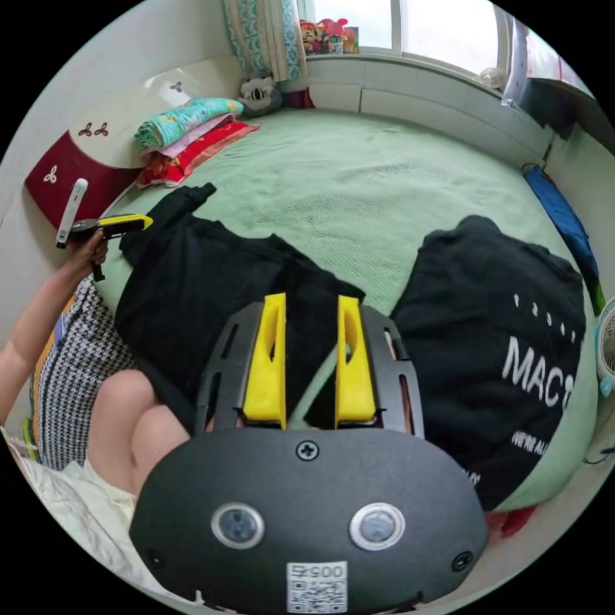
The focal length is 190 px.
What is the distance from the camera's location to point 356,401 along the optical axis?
0.207 ft

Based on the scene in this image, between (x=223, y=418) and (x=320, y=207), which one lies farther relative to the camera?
(x=320, y=207)

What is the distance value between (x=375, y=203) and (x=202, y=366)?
0.445 meters

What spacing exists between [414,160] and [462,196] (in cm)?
21.6

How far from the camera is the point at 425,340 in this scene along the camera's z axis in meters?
0.151

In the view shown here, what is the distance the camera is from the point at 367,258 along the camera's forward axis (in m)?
0.302

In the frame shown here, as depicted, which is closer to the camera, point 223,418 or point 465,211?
point 223,418

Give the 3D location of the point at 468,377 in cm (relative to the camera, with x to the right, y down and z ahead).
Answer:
(12.8, 5.7, 11.6)

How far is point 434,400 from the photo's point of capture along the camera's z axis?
0.390 feet

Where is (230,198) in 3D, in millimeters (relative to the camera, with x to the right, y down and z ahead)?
(-197, -274, 424)

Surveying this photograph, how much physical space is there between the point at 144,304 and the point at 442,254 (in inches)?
21.16

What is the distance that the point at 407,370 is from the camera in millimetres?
71

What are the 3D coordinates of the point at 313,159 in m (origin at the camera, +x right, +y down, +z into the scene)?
(0.015, -0.448, 0.485)

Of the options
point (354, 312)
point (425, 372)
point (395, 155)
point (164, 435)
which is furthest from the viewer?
point (395, 155)

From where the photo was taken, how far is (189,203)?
0.407 meters

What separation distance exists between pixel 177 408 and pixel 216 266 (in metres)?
0.260

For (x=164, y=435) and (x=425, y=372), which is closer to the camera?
(x=425, y=372)

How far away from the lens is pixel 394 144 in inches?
21.24

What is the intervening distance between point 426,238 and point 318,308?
0.188 meters

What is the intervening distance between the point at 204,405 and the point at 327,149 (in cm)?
74.3

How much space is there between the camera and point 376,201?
1.198ft

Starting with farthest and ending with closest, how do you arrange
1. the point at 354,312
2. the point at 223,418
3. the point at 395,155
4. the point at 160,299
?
the point at 395,155 → the point at 160,299 → the point at 354,312 → the point at 223,418

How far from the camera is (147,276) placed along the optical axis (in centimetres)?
35.6
